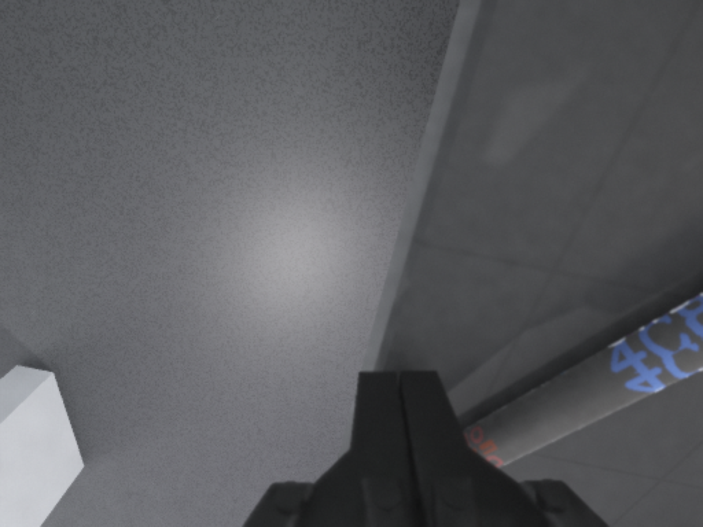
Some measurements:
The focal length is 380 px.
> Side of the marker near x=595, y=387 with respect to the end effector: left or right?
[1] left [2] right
2
